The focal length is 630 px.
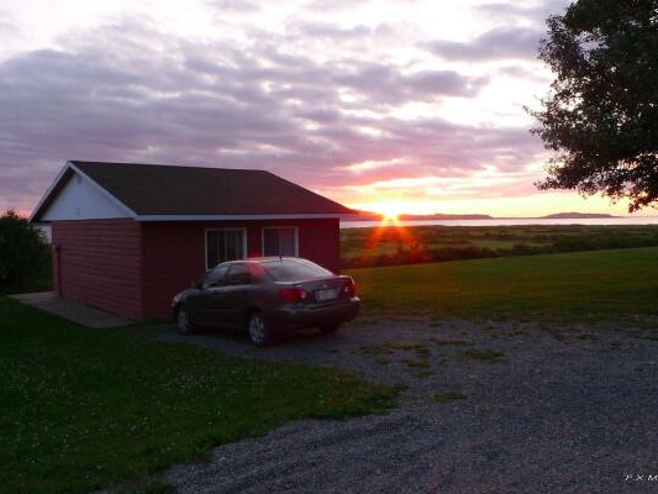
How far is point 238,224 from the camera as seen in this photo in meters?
17.6

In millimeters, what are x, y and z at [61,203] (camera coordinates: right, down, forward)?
(-9636, -1576, 22509)

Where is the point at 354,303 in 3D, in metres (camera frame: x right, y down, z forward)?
(0.50, 1.09, 12.15)

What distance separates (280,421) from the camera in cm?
678

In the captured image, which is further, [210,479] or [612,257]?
[612,257]

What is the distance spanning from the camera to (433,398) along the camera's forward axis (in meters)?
7.54

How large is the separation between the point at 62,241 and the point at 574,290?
17663 mm

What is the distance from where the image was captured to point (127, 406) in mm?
7771

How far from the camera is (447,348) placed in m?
10.9

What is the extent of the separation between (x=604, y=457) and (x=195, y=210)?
1289 cm

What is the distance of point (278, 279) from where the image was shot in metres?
11.7

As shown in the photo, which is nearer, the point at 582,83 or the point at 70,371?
the point at 70,371

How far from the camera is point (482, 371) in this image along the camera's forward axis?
897 cm

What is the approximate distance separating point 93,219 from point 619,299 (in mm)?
15468

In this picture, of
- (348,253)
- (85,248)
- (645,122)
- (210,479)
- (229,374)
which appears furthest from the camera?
(348,253)

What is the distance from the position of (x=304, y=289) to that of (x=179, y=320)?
4.19m

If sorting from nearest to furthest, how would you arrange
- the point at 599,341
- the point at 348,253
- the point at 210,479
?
1. the point at 210,479
2. the point at 599,341
3. the point at 348,253

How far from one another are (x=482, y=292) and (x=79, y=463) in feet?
54.9

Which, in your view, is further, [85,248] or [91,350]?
[85,248]

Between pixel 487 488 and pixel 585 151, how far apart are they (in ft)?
41.5

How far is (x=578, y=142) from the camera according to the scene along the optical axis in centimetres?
1532

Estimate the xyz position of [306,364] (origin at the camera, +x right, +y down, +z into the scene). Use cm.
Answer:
(-35, 187, 994)

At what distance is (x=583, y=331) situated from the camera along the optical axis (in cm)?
1210
